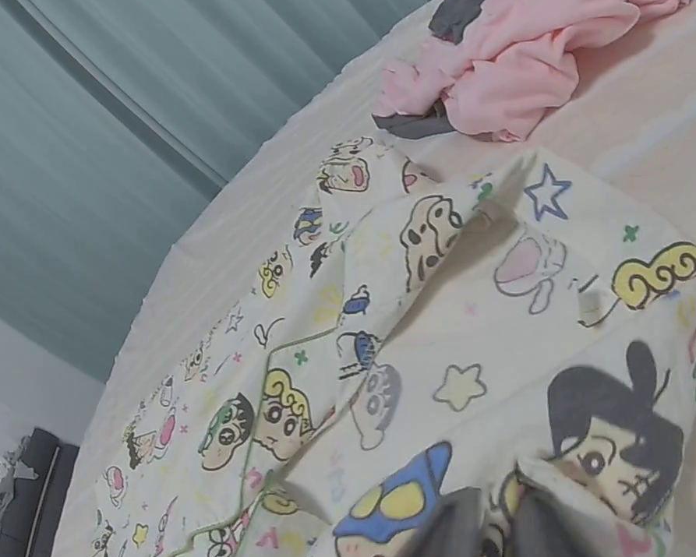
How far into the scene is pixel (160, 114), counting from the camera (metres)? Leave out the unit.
1.467
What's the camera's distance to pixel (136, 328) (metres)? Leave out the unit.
1.149
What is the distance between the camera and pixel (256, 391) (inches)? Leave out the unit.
10.0
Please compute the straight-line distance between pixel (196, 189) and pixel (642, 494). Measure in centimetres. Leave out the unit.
176.2
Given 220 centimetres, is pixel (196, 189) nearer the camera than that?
yes
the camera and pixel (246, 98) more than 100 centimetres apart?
yes
